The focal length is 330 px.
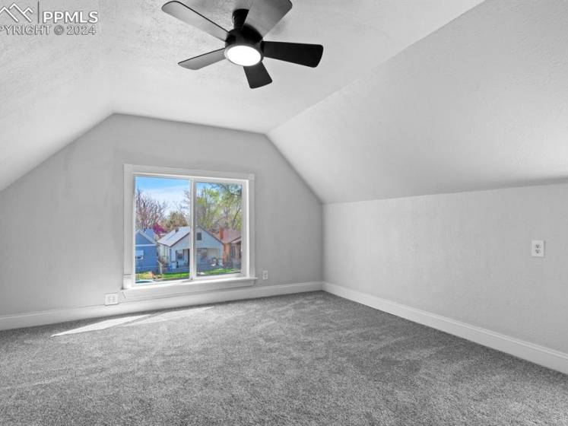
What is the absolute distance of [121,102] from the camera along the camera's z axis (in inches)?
142

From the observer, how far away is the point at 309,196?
527cm

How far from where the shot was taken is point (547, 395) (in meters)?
2.08

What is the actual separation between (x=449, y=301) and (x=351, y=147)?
1.97 meters

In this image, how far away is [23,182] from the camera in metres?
3.55

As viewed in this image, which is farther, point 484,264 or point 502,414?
point 484,264

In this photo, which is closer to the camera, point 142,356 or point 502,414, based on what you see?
point 502,414

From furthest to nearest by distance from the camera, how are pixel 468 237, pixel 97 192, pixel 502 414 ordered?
1. pixel 97 192
2. pixel 468 237
3. pixel 502 414

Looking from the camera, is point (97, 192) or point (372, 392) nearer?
point (372, 392)

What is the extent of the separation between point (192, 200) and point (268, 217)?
1.13 m

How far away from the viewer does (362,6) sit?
1969mm

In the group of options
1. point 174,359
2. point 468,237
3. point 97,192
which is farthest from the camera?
point 97,192

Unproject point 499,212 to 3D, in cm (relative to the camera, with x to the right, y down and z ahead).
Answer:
(195, 0, 291)

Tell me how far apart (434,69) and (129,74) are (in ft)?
8.38

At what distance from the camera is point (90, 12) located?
6.39ft

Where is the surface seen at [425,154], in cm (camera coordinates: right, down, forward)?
(138, -57, 315)

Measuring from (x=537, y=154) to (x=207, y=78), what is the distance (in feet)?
9.09

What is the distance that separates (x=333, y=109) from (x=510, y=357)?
2.79 metres

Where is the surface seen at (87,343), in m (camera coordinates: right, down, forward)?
(-1.80, 1.20, 3.03)

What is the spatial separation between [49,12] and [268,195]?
11.3 ft

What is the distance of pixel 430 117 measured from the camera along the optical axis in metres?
2.77

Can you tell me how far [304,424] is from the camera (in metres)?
1.81

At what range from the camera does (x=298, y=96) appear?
3390 millimetres
